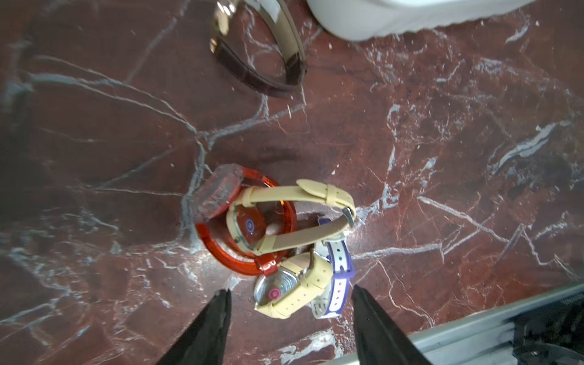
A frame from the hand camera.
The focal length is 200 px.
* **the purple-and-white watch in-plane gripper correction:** Right by 2.6 centimeters, down by 5.3 centimeters.
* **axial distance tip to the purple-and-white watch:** 3.1 centimeters.
